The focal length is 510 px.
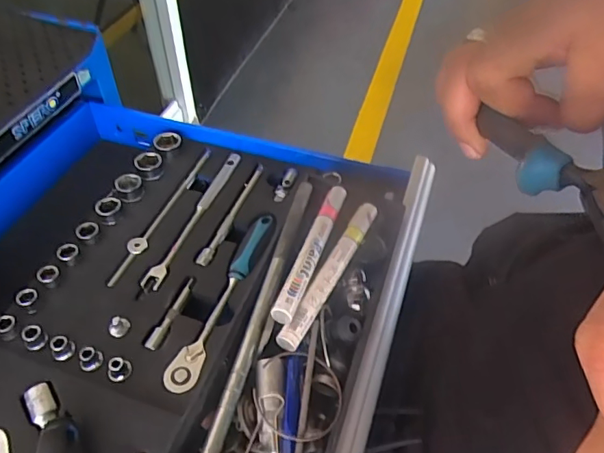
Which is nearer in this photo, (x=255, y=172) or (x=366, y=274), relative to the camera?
(x=366, y=274)

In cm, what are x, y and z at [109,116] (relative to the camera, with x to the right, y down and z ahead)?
(-22.4, -12.8, 59.1)

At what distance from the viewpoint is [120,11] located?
202.6cm

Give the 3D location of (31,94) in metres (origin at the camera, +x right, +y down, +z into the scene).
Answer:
(-0.264, -0.129, 0.498)

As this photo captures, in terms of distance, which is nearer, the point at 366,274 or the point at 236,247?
the point at 366,274

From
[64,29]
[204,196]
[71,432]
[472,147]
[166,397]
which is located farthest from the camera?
[64,29]

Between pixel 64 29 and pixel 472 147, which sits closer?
pixel 472 147

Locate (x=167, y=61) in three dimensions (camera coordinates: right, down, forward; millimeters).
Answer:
(-597, -731, 2262)

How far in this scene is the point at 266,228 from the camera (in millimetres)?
482

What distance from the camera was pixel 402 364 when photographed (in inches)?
16.83

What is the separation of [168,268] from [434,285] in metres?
0.243

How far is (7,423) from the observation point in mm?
356

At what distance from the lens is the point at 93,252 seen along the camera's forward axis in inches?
18.17

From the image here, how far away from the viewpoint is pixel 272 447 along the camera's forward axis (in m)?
0.314

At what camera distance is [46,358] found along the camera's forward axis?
39.0 centimetres

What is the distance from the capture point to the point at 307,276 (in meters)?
0.363

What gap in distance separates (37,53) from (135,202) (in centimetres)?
20.0

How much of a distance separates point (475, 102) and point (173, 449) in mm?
255

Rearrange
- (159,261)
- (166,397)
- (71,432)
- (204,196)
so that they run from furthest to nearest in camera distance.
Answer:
(204,196), (159,261), (166,397), (71,432)

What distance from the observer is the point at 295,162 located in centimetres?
54.4

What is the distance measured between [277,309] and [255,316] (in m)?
0.025

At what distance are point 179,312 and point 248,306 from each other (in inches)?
3.53

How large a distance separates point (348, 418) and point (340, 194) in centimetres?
17.9
